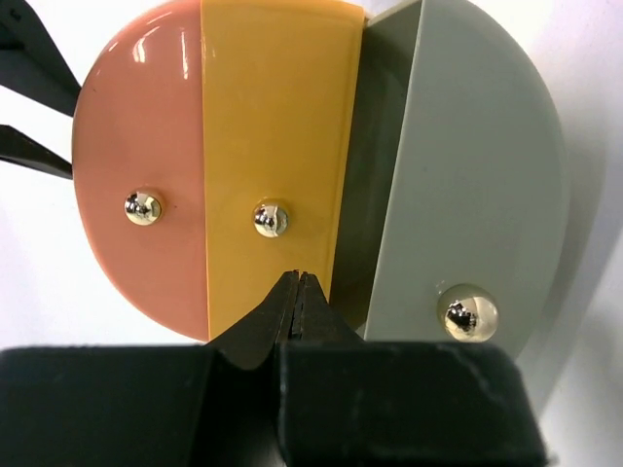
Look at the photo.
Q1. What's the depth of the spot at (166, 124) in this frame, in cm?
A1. about 20.6cm

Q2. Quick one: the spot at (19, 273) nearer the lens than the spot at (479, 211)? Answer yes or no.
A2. no

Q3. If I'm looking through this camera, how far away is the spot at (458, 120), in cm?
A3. about 12.7cm

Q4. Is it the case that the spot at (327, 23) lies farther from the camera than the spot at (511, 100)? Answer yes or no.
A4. yes

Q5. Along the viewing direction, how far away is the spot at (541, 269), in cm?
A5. about 15.3cm

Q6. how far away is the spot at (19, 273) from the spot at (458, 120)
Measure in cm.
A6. about 74.5cm

